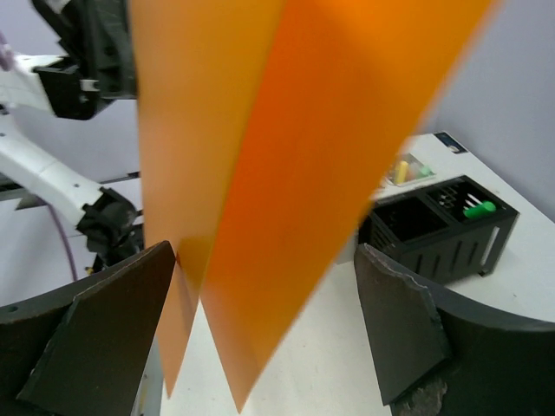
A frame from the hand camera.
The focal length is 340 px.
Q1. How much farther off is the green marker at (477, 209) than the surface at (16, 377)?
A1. 428 mm, approximately.

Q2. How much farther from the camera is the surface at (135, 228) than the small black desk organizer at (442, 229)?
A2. That's about 254 mm.

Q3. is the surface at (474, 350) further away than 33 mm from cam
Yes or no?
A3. Yes

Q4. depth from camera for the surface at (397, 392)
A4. 99 mm or so.

